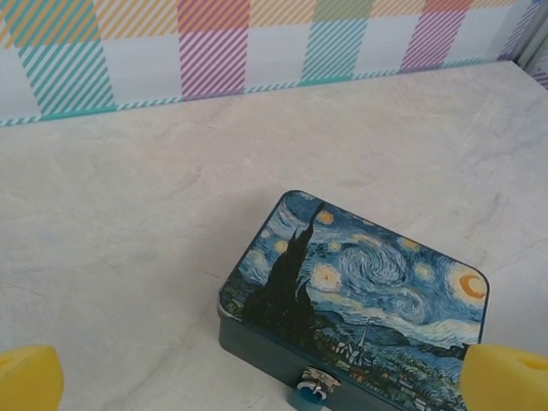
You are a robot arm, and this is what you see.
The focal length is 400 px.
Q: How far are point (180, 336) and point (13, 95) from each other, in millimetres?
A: 346
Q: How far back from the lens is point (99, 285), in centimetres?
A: 34.2
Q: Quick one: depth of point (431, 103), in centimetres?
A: 58.3
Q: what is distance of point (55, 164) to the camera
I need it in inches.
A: 16.6
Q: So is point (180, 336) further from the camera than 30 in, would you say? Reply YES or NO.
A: NO
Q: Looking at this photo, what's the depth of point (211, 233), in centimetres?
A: 39.3
